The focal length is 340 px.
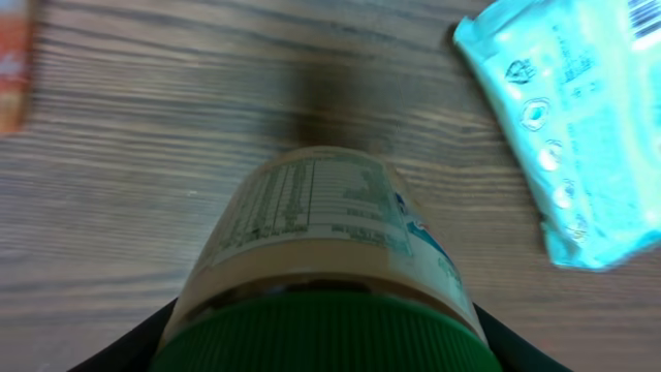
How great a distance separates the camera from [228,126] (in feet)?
0.50

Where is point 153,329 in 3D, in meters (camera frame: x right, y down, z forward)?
(-0.036, 0.030, 0.068)

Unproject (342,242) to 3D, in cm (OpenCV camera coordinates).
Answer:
(0.3, 1.1, 6.2)

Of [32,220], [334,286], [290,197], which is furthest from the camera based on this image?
[32,220]

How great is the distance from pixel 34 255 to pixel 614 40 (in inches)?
11.08

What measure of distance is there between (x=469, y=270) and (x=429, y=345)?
14.6 centimetres

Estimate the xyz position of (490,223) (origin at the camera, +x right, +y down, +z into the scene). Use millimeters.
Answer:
(83, 20, 170)

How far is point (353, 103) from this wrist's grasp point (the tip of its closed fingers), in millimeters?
89

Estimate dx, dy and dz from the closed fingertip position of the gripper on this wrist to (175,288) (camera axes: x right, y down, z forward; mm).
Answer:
(-85, 23, 91)

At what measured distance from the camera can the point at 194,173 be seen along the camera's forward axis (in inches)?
6.30

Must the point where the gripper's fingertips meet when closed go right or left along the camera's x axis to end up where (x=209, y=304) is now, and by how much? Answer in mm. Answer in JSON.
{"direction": "left", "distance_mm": 20}

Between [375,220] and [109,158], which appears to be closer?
[375,220]

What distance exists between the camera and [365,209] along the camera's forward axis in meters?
0.07

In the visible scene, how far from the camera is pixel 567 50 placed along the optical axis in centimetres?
12.1

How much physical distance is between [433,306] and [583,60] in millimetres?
120

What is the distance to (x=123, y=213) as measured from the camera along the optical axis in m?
0.17

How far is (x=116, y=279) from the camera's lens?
0.18 m

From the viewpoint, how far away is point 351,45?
13.9 cm

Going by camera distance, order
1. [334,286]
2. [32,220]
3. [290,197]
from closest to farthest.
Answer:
[334,286], [290,197], [32,220]

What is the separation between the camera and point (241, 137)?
15.4 centimetres

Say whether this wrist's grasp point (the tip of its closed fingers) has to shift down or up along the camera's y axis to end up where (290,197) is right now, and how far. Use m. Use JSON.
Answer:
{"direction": "up", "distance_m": 0.032}

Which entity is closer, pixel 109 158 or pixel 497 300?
pixel 109 158

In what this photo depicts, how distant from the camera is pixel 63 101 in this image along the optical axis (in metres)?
0.15

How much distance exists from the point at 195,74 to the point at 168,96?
0.02m

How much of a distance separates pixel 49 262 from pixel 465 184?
0.730 ft

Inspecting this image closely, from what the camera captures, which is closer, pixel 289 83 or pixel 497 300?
pixel 289 83

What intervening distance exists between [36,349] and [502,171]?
28.6 centimetres
